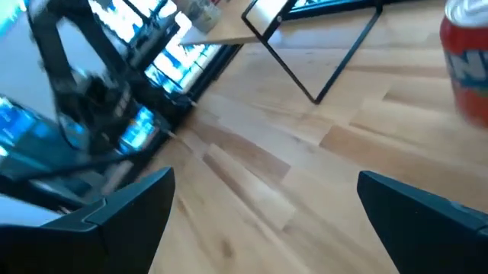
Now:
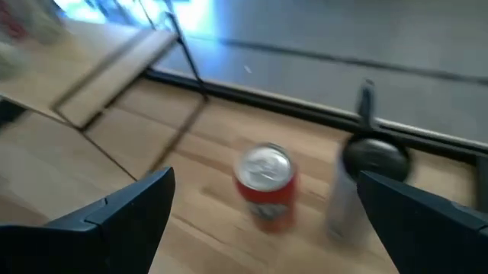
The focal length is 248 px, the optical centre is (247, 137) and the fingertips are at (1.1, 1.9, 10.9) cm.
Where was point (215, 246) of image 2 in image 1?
[404, 148]
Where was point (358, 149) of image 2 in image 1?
out of view
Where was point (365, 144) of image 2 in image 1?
out of view
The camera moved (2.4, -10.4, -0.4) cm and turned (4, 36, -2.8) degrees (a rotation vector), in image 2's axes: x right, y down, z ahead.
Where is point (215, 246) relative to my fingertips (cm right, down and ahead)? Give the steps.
Match in image 1: (404, 148)
Lens distortion: small
Corrected for the turn = (404, 148) rotated by (-4, -36, 2.8) degrees = (230, 166)
Disparity in y = 166 - 246 = -80 px
Pixels from centre = 166 - 137 = 29 px
Depth = (focal length * move down - pixels from centre * move ahead) / disparity = (248 * (-10.4) - 29 * (-0.4)) / (-80) = (-2579.2 - (-11.6)) / (-80) = -2567.6 / (-80) = 32.1 cm
Right of the camera ≈ -4.3 cm
Down from the camera ≈ 14.3 cm
Offset = (right, down, depth) - fingertips = (-4.3, 14.3, 32.1) - (1.1, 1.9, 10.9) = (-5.4, 12.4, 21.2) cm
Between the fingers? no
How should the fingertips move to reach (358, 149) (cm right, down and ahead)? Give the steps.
Match in image 1: out of view, so can't triangulate
Depth by eye ≈ 20.0 cm
Right of the camera = (x - centre x) * depth / focal length = (358 - 247) * 20.0 / 248 = 9.0 cm
Down from the camera = (y - centre y) * depth / focal length = (149 - 137) * 20.0 / 248 = 1.0 cm
Offset = (right, down, depth) - fingertips = (9.0, 1.0, 20.0) - (1.1, 1.9, 10.9) = (7.9, -0.9, 9.1) cm
Between the fingers? no
